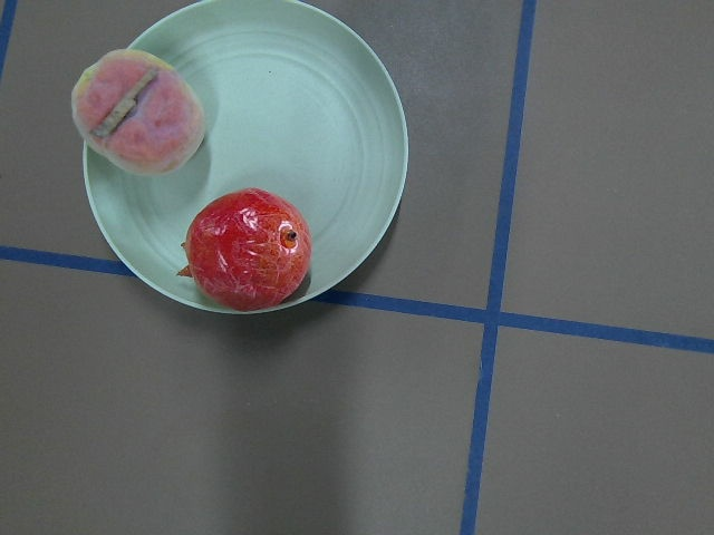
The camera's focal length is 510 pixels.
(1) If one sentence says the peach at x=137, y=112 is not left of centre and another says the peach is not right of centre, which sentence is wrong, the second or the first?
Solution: the first
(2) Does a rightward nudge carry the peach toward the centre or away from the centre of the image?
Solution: toward the centre
